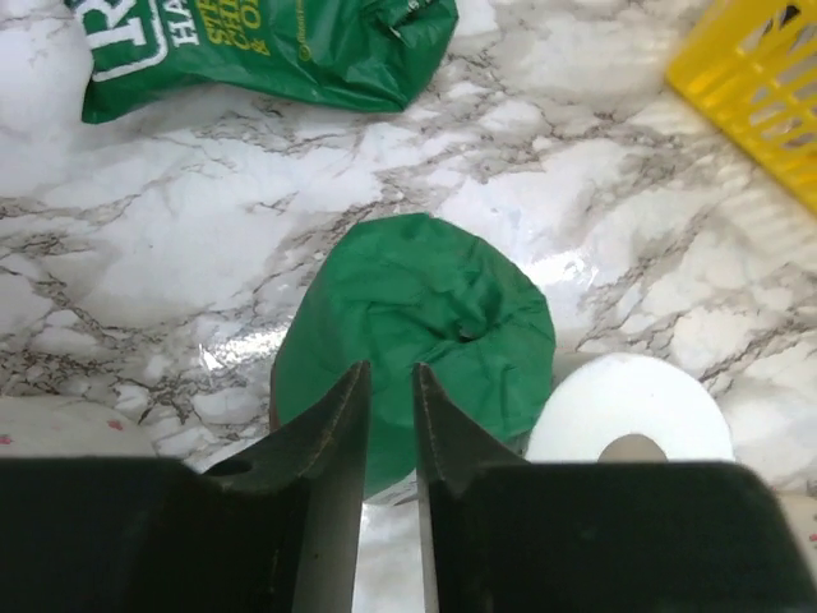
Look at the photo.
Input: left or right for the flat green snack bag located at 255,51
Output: left
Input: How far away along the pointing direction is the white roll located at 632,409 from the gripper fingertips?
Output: 3 centimeters
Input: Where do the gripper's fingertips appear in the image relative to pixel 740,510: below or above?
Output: above
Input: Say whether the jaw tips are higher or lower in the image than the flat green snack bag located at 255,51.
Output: lower
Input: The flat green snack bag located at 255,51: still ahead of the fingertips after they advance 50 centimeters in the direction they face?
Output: no
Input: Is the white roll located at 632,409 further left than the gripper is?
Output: no
